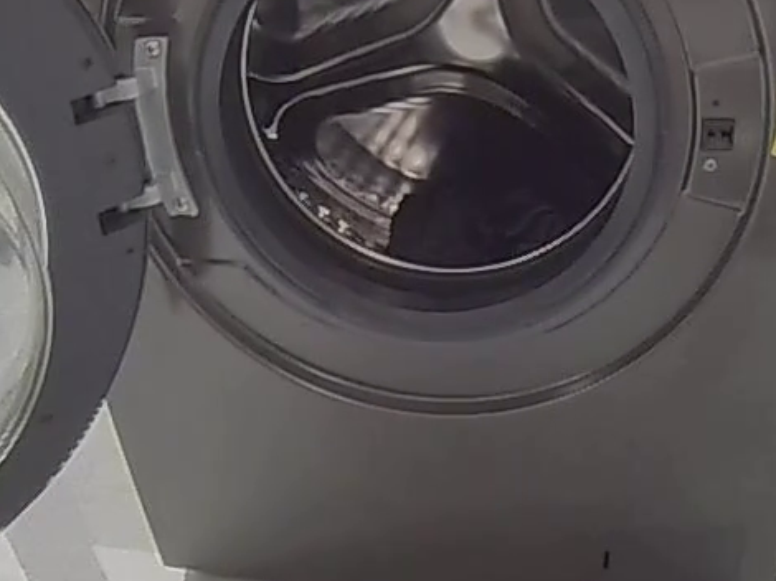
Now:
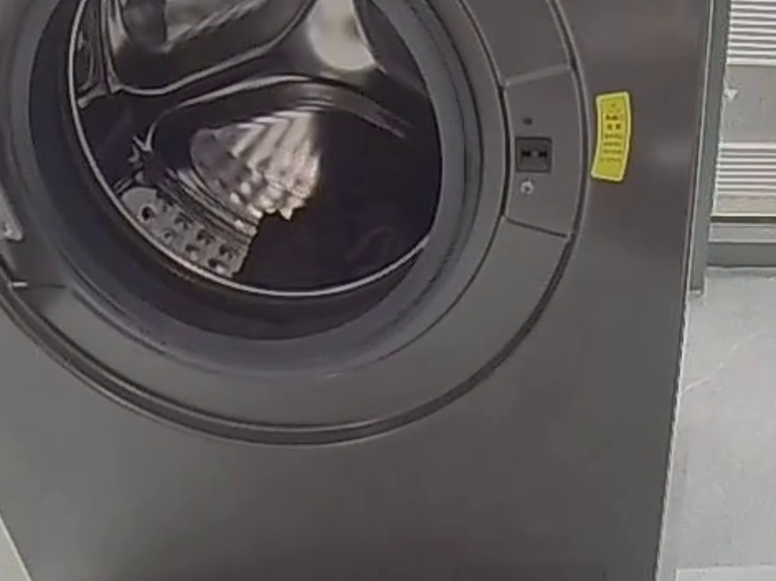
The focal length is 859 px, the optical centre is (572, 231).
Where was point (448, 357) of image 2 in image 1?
[620, 326]
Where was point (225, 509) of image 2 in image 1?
[380, 480]
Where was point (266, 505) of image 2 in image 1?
[423, 475]
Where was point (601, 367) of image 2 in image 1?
[763, 334]
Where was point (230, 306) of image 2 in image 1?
[396, 283]
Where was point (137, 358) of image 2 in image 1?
[308, 333]
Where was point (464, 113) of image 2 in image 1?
[655, 94]
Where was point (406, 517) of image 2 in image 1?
[562, 483]
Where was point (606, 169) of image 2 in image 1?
out of view
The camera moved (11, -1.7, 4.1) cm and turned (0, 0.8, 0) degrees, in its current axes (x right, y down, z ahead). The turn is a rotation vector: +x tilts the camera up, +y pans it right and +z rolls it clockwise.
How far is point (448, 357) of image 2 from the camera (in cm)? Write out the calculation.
Same point in image 1: (620, 326)
Lens distortion: small
Without the rotation = (620, 326) rotated by (0, -0.8, 0) degrees = (608, 326)
Disparity in x = 608 − 448 = 160 px
Pixels from centre = 608 − 572 = 36 px
Depth = (focal length × move right − pixels from centre × move ahead) ÷ disparity = (859 × 11 − 36 × 4.1) ÷ 160 = (9449 − 147.6) ÷ 160 = 9301.4 ÷ 160 = 58.1 cm
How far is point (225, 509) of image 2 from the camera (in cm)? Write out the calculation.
Same point in image 1: (380, 480)
Lens distortion: too large to triangulate
Depth by eye ≈ 64.6 cm
